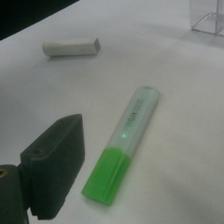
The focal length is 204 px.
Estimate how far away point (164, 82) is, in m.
0.232
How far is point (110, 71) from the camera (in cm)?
26.9
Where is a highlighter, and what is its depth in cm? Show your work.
Pixel: (126, 142)
Edge pixels: (111, 138), (135, 150)
Span in pixels = sqrt((135 - 111)^2 + (150 - 138)^2) = 27 px
Real span ≈ 2.3 cm
Depth = focal length * real span / span in pixels = 204 * 2.3 / 27 = 17.4 cm
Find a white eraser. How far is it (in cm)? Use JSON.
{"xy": [71, 46], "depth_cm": 30.3}
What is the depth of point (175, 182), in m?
0.153
